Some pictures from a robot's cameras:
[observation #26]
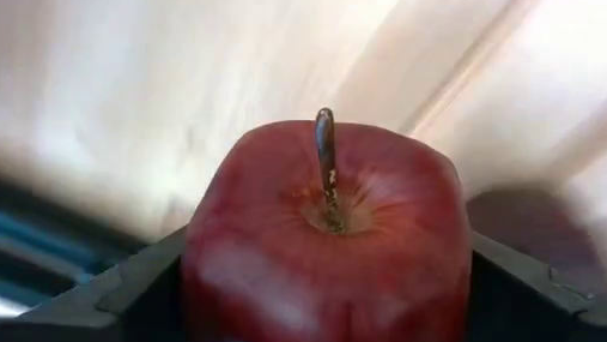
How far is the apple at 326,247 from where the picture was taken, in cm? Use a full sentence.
The distance between the camera and the apple at 326,247 comes out to 7.8 cm.
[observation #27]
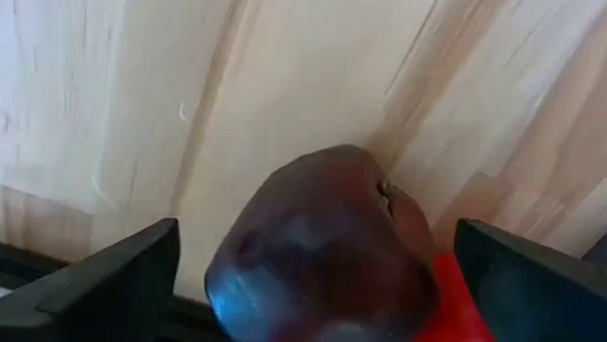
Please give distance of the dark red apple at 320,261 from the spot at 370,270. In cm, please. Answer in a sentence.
The Euclidean distance from the dark red apple at 320,261 to the spot at 370,270 measures 1.4 cm.
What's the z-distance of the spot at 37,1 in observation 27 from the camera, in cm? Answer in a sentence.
Relative to the camera, the spot at 37,1 in observation 27 sits at a depth of 12.0 cm.
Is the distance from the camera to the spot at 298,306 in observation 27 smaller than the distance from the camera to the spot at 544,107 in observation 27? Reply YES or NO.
YES
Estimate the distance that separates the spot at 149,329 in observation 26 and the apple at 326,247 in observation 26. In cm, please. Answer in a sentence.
The spot at 149,329 in observation 26 and the apple at 326,247 in observation 26 are 3.6 cm apart.
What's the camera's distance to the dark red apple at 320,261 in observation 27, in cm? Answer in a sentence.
The photo places the dark red apple at 320,261 in observation 27 at a depth of 10.4 cm.
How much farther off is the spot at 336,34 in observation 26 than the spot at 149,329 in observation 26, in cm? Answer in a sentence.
Seen from the camera, the spot at 336,34 in observation 26 lies further off than the spot at 149,329 in observation 26 by about 7.9 cm.
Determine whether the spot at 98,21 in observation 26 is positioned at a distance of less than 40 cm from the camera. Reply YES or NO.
YES
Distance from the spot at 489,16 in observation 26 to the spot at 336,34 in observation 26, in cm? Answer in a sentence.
The actual distance between the spot at 336,34 in observation 26 and the spot at 489,16 in observation 26 is close to 5.5 cm.
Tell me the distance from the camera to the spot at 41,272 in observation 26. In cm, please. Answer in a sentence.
Judging by eye, the spot at 41,272 in observation 26 is 20.2 cm from the camera.
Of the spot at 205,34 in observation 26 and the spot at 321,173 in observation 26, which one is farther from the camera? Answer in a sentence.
Of the spot at 321,173 in observation 26 and the spot at 205,34 in observation 26, the more remote from the camera is the spot at 205,34 in observation 26.
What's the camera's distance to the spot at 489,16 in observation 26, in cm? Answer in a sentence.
From where the picture was taken, the spot at 489,16 in observation 26 is about 14.2 cm away.
